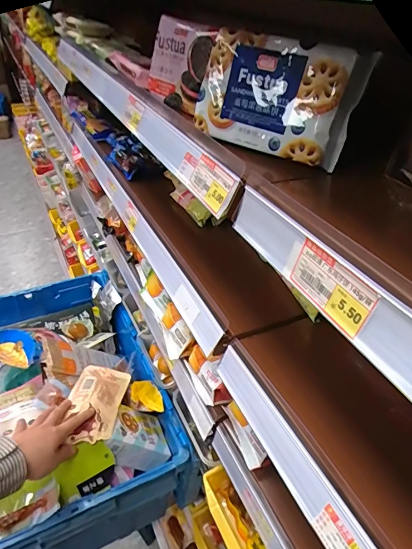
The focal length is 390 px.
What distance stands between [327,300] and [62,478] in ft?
1.865

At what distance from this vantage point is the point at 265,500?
50.1cm

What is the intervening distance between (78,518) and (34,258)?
178.7 centimetres

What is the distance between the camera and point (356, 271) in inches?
9.55

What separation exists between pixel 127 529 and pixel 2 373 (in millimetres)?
404

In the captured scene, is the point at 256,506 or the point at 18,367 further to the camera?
the point at 18,367

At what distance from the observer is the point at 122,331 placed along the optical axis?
37.65 inches

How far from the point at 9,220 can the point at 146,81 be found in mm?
2151

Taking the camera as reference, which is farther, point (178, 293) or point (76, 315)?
point (76, 315)

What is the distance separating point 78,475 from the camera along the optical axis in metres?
0.627

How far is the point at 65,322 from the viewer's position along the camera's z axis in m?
0.918

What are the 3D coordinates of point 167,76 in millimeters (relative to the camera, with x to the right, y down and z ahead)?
(-51, -262, 512)

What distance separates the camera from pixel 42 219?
8.760 feet

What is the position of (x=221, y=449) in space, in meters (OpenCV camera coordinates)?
(0.023, 0.254, 0.562)

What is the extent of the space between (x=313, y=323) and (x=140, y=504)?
0.448m

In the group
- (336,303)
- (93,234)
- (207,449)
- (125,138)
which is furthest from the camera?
(93,234)

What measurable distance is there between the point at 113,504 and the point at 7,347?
1.251 feet

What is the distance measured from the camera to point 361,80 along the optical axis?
13.56 inches

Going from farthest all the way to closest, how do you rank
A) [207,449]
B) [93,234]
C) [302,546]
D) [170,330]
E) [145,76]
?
[93,234]
[207,449]
[170,330]
[145,76]
[302,546]

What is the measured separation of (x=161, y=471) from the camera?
0.645 metres

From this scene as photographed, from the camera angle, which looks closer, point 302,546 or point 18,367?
point 302,546

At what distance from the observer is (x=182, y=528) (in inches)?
41.67

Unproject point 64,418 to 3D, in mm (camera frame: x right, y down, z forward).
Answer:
(-235, 240, 642)
